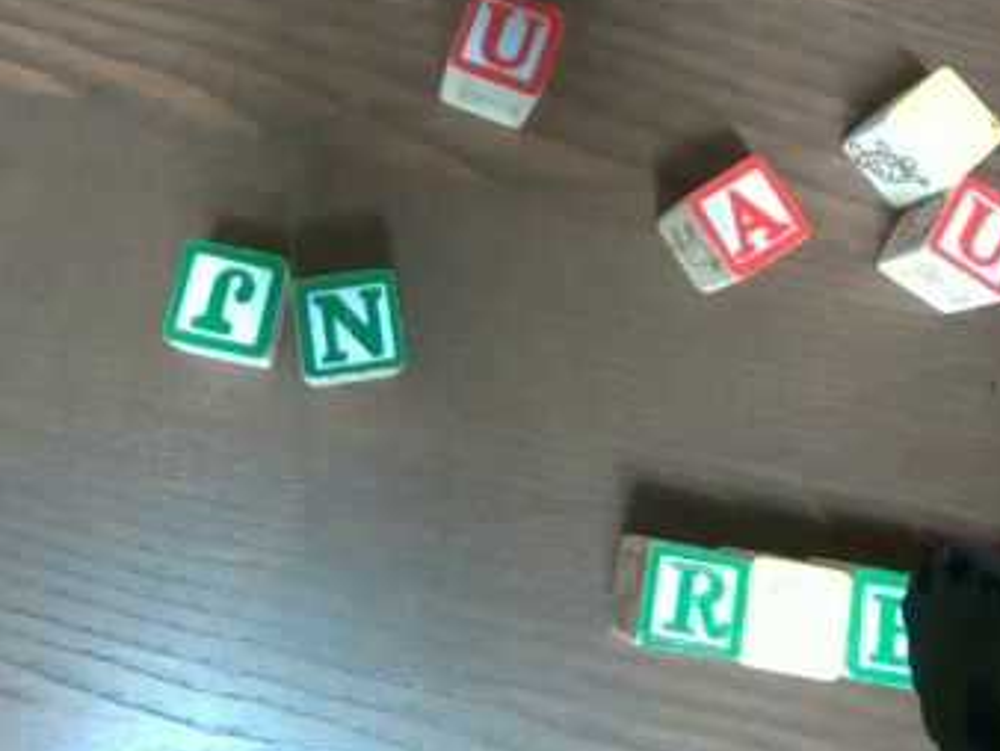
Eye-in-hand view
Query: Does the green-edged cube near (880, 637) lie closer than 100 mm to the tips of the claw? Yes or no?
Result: no
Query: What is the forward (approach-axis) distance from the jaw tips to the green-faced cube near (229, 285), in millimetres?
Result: ~170 mm
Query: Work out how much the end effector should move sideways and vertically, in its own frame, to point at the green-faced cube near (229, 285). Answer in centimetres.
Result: left 5.6 cm, down 5.6 cm
